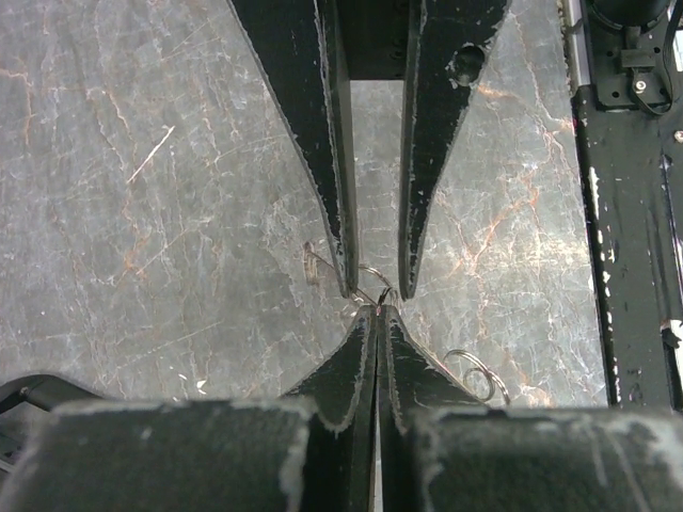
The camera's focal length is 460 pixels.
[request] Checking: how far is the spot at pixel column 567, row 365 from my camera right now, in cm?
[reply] 35 cm
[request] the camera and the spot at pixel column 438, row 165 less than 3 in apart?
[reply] nope
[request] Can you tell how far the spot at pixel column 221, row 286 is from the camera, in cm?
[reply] 41 cm
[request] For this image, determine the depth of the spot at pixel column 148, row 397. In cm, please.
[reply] 40 cm
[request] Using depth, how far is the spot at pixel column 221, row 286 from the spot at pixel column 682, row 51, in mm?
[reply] 457 mm
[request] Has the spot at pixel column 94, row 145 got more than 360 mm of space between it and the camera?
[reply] yep
